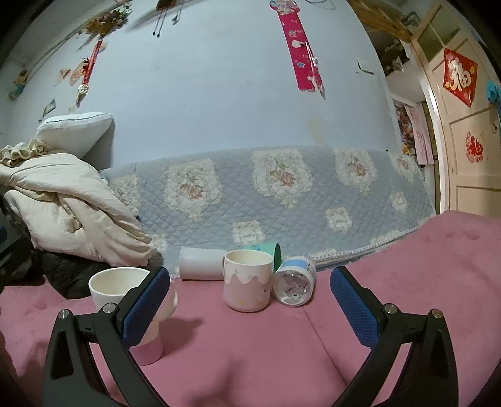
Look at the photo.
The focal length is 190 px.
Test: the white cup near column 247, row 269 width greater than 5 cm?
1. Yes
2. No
1. Yes
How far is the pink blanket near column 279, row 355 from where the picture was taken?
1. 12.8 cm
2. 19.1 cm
2. 19.1 cm
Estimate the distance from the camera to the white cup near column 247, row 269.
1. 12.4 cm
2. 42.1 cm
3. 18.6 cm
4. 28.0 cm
4. 28.0 cm
